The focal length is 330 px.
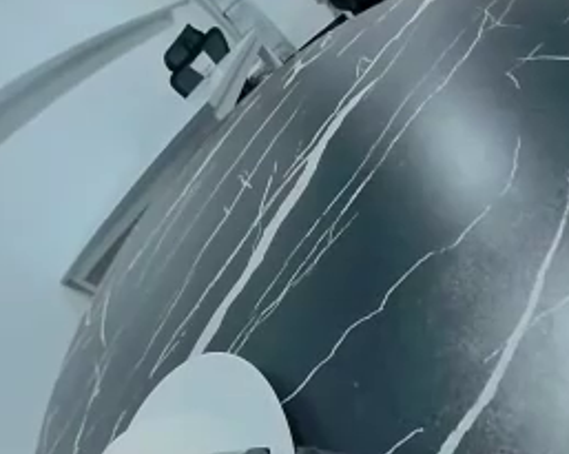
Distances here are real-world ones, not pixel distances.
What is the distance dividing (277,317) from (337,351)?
45 millimetres

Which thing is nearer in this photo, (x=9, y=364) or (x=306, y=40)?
(x=9, y=364)

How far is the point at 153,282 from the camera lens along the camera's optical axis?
1.110 feet

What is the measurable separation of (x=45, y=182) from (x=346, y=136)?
62.11 inches

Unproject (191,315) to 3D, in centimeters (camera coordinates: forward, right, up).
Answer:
(22.8, -6.7, -6.2)

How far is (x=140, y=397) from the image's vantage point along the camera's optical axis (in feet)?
0.69

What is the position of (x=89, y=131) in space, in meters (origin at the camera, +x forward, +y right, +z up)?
(1.685, -1.059, 0.546)

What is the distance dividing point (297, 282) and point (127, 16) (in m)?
3.03

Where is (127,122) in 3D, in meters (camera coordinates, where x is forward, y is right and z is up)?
(1.942, -0.957, 0.658)

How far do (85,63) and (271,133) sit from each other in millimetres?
2229

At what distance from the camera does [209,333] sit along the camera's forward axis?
0.643 ft

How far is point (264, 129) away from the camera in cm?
37.9

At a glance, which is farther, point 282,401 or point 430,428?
point 282,401

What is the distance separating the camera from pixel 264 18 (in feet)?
11.97

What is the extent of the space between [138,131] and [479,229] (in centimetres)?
219.9

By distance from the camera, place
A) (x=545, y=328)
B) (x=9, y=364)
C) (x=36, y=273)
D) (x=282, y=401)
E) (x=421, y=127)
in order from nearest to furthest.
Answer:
(x=545, y=328) → (x=282, y=401) → (x=421, y=127) → (x=9, y=364) → (x=36, y=273)

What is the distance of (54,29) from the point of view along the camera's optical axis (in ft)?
5.43

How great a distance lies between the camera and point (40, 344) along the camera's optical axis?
0.99 meters

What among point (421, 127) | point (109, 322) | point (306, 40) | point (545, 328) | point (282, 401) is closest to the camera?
point (545, 328)

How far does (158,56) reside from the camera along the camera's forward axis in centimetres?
263.1

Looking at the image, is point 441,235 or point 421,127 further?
point 421,127

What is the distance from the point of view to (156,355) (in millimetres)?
231

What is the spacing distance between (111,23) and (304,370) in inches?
112.13
